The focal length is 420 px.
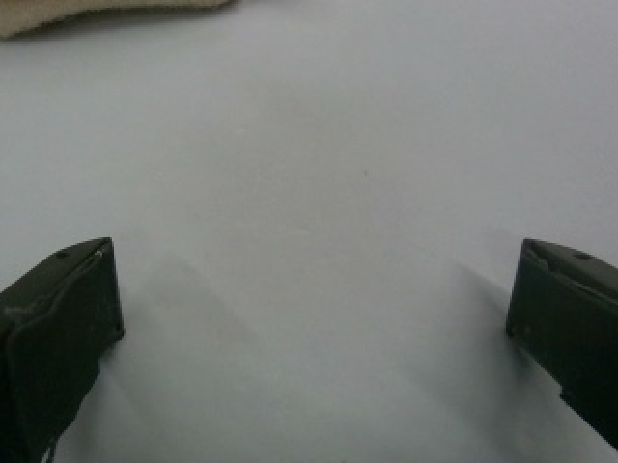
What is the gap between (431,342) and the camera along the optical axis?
101 millimetres

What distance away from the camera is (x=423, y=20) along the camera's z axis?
152mm

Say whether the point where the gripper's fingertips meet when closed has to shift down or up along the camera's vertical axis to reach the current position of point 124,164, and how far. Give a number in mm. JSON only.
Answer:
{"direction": "up", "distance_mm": 25}

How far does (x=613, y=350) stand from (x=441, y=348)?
0.039 meters

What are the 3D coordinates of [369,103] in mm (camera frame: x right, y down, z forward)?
(19, -40, 133)

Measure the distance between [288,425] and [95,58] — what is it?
12.8 cm

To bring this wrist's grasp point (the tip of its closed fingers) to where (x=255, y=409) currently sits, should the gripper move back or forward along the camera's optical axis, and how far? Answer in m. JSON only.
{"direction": "back", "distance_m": 0.022}

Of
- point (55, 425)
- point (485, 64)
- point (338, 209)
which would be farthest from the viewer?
point (485, 64)

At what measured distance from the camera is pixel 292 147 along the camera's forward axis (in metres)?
0.123

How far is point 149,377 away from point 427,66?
0.411 feet

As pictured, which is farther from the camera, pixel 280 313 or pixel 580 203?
pixel 580 203

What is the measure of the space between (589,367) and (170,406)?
0.079 metres

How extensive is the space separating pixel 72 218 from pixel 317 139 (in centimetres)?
7.2

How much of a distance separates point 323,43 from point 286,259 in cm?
8.1

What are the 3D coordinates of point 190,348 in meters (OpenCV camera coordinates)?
(-0.028, 0.027, 0.095)

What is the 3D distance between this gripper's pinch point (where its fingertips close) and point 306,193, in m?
0.017

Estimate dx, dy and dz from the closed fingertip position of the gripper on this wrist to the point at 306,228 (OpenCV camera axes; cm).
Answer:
(-0.1, -0.7, -0.2)

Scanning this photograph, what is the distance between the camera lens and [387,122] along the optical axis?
0.425 ft

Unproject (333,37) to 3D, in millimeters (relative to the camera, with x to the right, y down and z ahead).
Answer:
(8, -67, 145)

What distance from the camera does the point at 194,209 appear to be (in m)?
0.111

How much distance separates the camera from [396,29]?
0.489ft

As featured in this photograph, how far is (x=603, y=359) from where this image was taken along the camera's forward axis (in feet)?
0.221

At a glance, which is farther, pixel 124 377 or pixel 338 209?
pixel 338 209

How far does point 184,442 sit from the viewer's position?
0.285 feet

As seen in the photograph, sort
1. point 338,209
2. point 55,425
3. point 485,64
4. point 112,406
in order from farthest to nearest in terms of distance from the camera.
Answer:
point 485,64, point 338,209, point 112,406, point 55,425

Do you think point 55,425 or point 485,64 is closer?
point 55,425

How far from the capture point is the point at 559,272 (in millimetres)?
76
